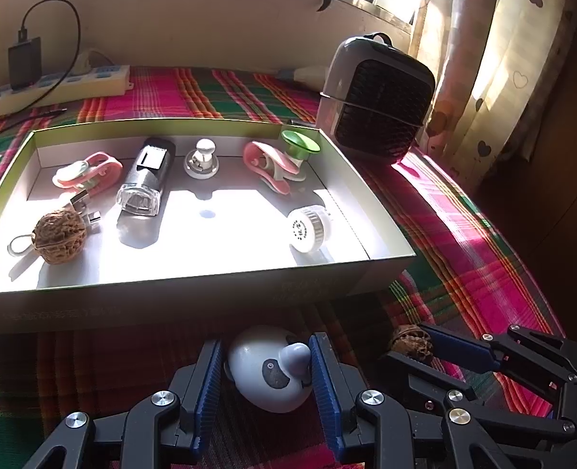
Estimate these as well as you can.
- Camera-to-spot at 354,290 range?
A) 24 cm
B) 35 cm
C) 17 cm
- C) 17 cm
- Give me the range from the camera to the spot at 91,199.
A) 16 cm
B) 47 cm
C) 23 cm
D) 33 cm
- A) 16 cm
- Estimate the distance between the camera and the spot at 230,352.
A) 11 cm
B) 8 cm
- A) 11 cm
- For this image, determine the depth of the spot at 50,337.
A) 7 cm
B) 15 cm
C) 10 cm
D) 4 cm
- C) 10 cm
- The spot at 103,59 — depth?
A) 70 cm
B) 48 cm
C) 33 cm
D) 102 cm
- C) 33 cm
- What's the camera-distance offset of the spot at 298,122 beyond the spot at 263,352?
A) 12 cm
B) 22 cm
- B) 22 cm
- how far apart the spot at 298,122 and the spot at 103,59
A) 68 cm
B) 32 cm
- B) 32 cm
